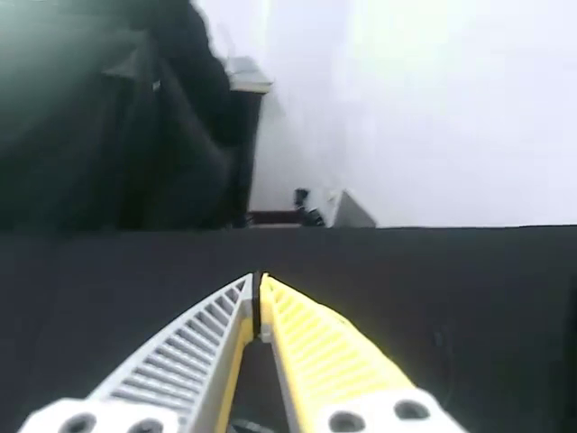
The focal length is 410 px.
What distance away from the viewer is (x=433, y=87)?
2.776ft

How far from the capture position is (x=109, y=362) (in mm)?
311

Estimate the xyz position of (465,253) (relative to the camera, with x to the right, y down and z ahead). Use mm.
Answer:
(236, 52, 522)

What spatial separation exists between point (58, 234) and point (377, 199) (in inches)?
30.13

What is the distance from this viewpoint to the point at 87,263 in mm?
406

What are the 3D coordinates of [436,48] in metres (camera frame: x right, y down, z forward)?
(0.319, -0.331, 0.832)

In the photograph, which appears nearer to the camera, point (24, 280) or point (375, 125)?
point (24, 280)

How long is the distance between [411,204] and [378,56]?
377 mm

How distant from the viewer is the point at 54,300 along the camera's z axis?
14.08 inches

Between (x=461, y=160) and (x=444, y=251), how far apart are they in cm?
33.9

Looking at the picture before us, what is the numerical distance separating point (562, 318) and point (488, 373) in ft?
0.477

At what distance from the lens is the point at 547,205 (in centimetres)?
64.3

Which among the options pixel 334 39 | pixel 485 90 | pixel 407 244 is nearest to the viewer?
pixel 407 244

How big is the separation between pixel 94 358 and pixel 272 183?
1.236 metres

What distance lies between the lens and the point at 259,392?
306 millimetres

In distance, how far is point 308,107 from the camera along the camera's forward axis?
1308 mm

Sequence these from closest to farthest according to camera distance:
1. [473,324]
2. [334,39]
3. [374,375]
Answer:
[374,375]
[473,324]
[334,39]

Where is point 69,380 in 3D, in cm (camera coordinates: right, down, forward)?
(-14.9, 12.0, 29.4)

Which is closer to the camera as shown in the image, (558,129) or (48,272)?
(48,272)

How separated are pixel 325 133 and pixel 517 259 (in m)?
0.789

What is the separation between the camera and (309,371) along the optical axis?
0.091 meters

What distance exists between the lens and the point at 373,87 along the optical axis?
1.028m
